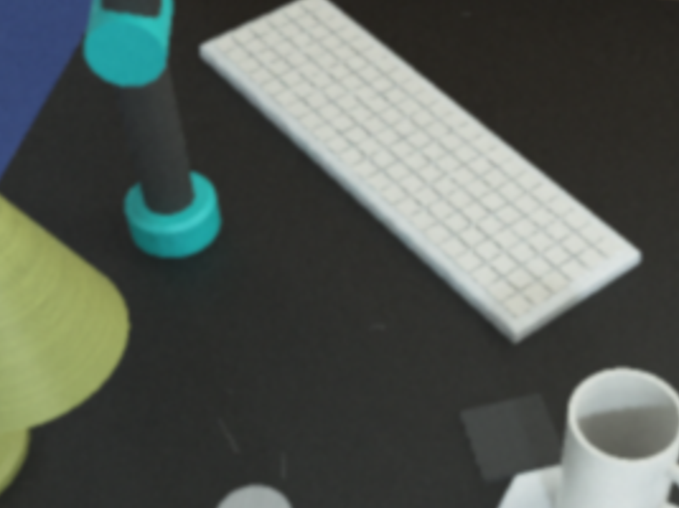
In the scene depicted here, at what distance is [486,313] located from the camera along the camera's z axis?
935 mm

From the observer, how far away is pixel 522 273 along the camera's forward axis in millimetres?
947

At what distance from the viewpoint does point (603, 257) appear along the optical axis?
95.3cm

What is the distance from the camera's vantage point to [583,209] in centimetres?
99.3

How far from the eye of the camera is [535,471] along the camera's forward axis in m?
0.843

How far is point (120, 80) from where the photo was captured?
877 mm

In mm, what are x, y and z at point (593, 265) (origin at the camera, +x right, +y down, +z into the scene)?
(196, 9, 948)

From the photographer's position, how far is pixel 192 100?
1132 millimetres

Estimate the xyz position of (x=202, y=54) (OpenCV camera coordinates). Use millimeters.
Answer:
(-123, -180, 1168)

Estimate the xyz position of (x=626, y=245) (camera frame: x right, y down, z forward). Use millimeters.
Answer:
(226, -7, 964)

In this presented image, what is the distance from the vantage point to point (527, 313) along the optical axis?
923mm

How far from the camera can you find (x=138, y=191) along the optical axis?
3.298 ft
